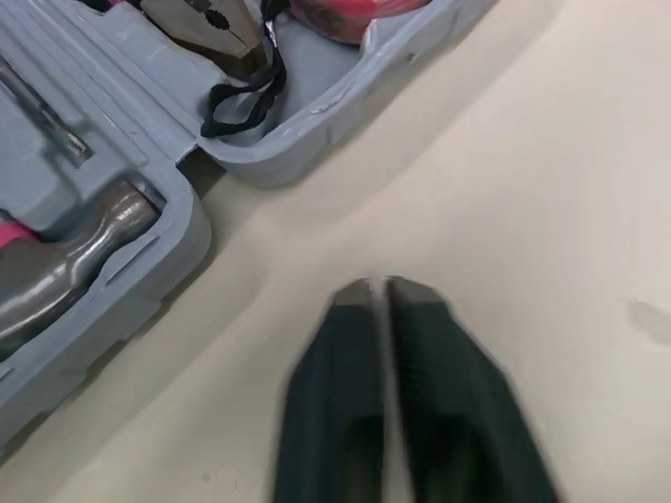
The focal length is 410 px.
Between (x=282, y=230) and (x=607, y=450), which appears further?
(x=282, y=230)

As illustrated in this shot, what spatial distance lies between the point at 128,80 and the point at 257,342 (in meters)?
0.084

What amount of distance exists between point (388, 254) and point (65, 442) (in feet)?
0.305

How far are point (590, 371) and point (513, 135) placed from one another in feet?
0.213

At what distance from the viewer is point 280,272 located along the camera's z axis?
110 mm

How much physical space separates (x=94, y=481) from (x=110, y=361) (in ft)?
0.092

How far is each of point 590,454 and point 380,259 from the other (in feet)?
0.205

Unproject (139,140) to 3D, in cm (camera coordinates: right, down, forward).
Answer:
(-5.2, -2.9, 10.7)

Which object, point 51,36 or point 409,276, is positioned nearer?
point 409,276

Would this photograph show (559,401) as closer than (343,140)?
Yes

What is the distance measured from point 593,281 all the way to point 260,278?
8.3 centimetres

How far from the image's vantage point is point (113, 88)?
0.381 ft

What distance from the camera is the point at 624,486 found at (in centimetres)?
8.3

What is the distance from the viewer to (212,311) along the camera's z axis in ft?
0.355

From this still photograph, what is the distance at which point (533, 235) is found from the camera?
105 millimetres

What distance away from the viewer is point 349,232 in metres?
0.111

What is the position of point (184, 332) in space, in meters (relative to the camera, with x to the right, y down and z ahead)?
(-0.040, 0.021, 0.107)

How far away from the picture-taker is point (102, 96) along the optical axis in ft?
0.375

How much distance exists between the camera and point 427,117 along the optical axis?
121 mm

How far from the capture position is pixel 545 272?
10.1 cm

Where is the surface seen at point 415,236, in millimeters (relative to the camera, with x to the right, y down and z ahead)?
(20, -4, 109)
